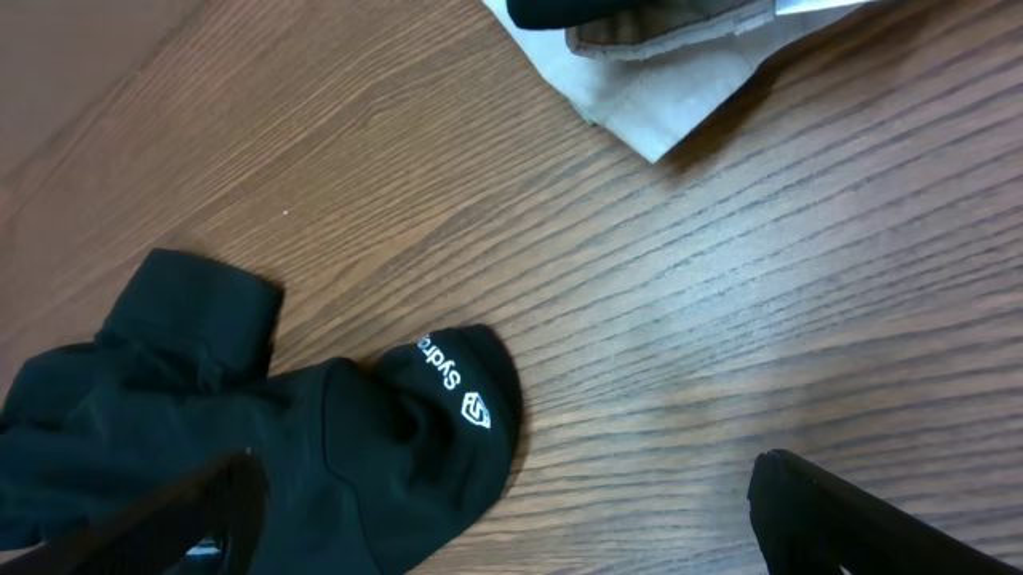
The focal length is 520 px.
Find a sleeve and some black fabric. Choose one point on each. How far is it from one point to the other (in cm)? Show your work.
Sleeve: at (189, 325), depth ≈ 35.5 cm
Black fabric: at (381, 449), depth ≈ 25.6 cm
Difference in the image plane ≈ 16.5 cm
Depth difference = 35.5 - 25.6 = 9.9 cm
Total distance = √(difference in the image plane² + depth difference²) = √(16.5² + 9.9²) = 19.2 cm
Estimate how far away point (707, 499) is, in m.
0.23
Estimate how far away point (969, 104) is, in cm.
19.3
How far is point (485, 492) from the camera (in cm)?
26.1
